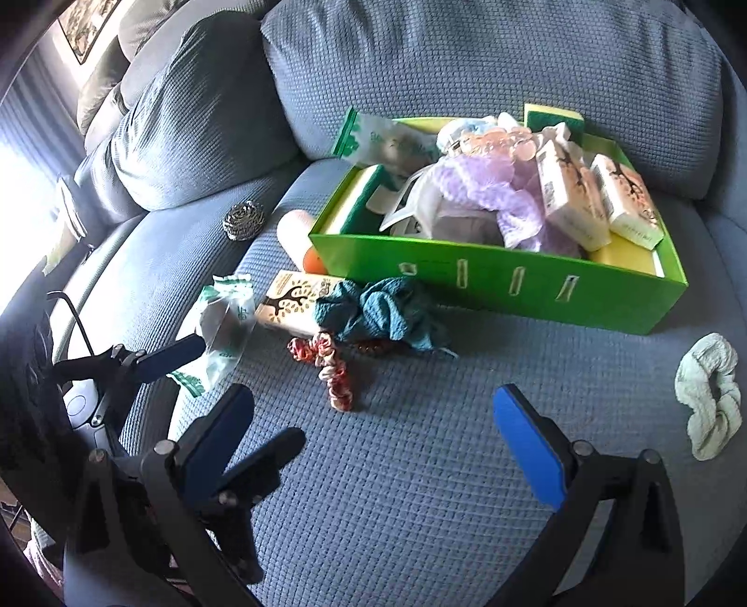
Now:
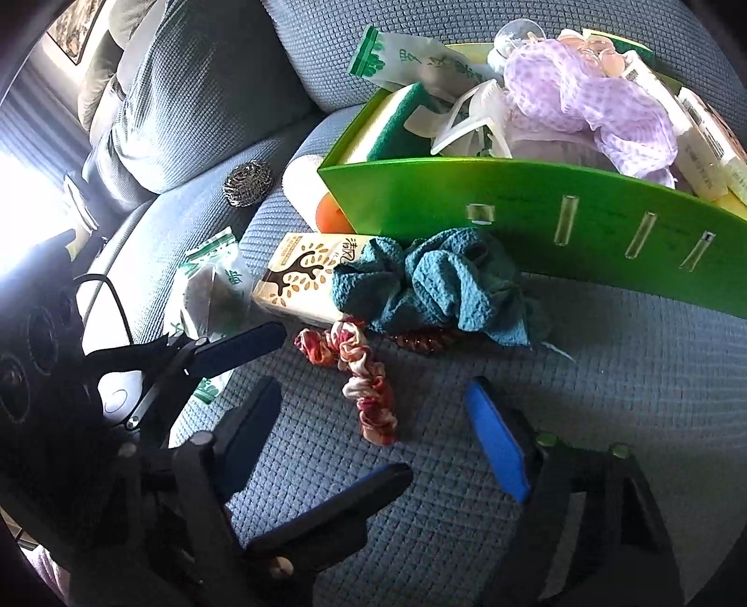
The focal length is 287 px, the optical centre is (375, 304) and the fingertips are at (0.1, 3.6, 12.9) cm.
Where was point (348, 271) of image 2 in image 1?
[325, 302]
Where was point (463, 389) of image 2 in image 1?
[396, 377]
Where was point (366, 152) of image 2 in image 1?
[339, 226]
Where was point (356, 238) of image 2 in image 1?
[330, 279]
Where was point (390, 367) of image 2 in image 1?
[349, 363]
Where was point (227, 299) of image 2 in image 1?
[234, 329]
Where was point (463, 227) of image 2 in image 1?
[397, 277]
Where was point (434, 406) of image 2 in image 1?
[377, 388]
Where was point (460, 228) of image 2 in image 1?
[395, 277]
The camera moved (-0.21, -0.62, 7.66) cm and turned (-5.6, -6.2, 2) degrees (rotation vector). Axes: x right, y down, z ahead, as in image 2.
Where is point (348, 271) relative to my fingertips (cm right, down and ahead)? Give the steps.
In image 1: (325, 302)
Lens distortion: small
Without the rotation = (325, 302) rotated by (5.6, 6.2, -2) degrees = (356, 275)
Shift in x = 356 - 348 = 8 px, too small to triangulate
Depth ≈ 12.0 cm
Right of the camera = (x - centre x) × depth / focal length = (348 - 375) × 12.0 / 287 = -1.1 cm
Down from the camera = (y - centre y) × depth / focal length = (271 - 304) × 12.0 / 287 = -1.4 cm
From the fingertips = (right, down, depth) - fingertips = (-1.1, -1.4, 12.0) - (0.1, 3.6, 12.9) = (-1.2, -5.0, -0.9) cm
If I closed now, would that point be between the fingertips? no
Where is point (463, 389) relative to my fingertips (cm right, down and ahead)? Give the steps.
In image 1: (396, 377)
Lens distortion: small
Without the rotation = (396, 377) rotated by (5.6, 6.2, -2) degrees = (429, 347)
Shift in y = 347 - 389 = -42 px
Pixels from centre = 347 - 304 = 43 px
Depth = (focal length × move down - pixels from centre × move ahead) / shift = (287 × (-0.62) - 43 × 7.66) / (-42) = (-177.94 - 329.38) / (-42) = -507.32 / (-42) = 12.1 cm
Right of the camera ≈ 4.0 cm
Down from the camera ≈ 3.8 cm
From the fingertips = (right, down, depth) - fingertips = (4.0, 3.8, 12.1) - (0.1, 3.6, 12.9) = (3.9, 0.2, -0.8) cm
If I closed now, would that point be between the fingertips? maybe
